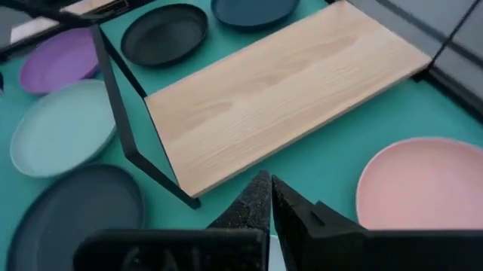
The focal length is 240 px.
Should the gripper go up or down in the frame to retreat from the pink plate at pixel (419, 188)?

up

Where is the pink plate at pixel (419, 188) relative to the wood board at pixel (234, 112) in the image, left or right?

right

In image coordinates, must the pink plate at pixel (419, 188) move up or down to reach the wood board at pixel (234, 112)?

up

